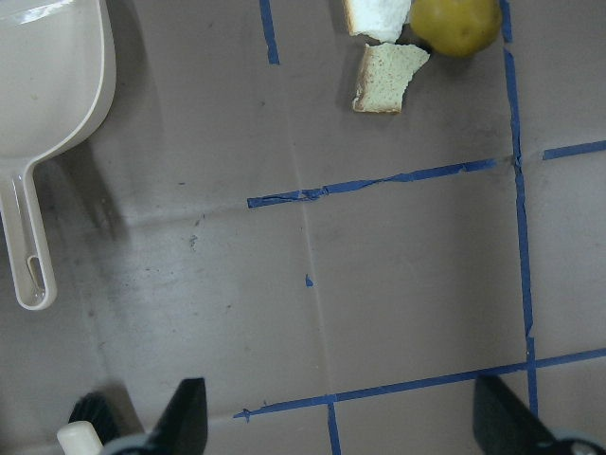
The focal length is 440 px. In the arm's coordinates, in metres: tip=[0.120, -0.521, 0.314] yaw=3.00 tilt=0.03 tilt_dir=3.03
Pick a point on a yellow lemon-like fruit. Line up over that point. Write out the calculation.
Yellow lemon-like fruit: pixel (457, 27)
Where the gripper would land: (308, 248)
Error right in the picture ≈ 0.136 m
Error up in the picture ≈ 0.207 m
Picture right, in the arm's axes = (cos(yaw), sin(yaw)) = (cos(3.00), sin(3.00)) = (-0.990, 0.141)
Picture up, in the arm's axes = (-sin(yaw), cos(yaw)) = (-0.141, -0.990)
Move = error right × picture right + error up × picture up = 0.136 × (-0.990, 0.141) + 0.207 × (-0.141, -0.990) = (-0.164, -0.186) m
New position = tip + move = (0.120, -0.521) + (-0.164, -0.186) = (-0.044, -0.707) m
Distance to move = √((-0.164)² + (-0.186)²) = 0.248 m
Lined up to begin with (within 0.02 m)? 0.248 ≥ 0.02, so no
